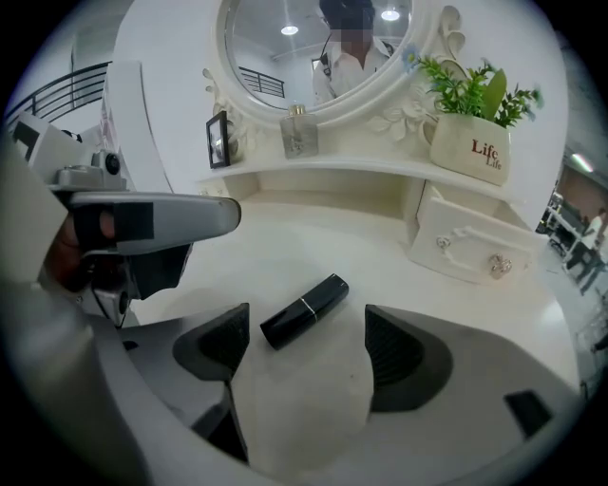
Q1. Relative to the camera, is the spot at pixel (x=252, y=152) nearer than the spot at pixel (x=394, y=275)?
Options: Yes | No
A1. No

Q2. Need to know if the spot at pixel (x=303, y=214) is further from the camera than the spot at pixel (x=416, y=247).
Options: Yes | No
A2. Yes

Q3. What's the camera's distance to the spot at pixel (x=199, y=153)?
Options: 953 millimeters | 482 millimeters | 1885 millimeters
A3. 482 millimeters

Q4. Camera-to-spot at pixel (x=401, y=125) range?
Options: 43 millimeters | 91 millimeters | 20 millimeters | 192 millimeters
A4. 192 millimeters

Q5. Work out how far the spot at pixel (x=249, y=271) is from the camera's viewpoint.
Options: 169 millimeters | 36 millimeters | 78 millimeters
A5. 169 millimeters

